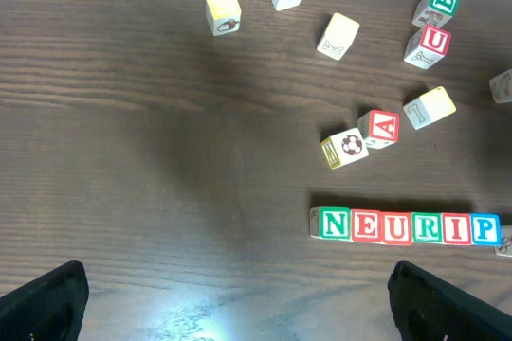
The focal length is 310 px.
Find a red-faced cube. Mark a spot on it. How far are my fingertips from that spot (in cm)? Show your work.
Where the fingertips would meet: pixel (232, 279), depth ≈ 9.5 cm
Red-faced cube: pixel (379, 122), depth ≈ 30.5 cm
Forward = object depth - fingertip depth = 30.5 - 9.5 = 21.0 cm
Right of the fingertips ≈ 14.4 cm
Down from the fingertips ≈ -8.2 cm
Total distance = √(forward² + right² + down²) = √(21.0² + 14.4² + (-8.2)²) = 26.8 cm
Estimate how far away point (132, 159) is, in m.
0.312
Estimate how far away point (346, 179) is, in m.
0.324
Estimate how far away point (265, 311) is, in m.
0.296
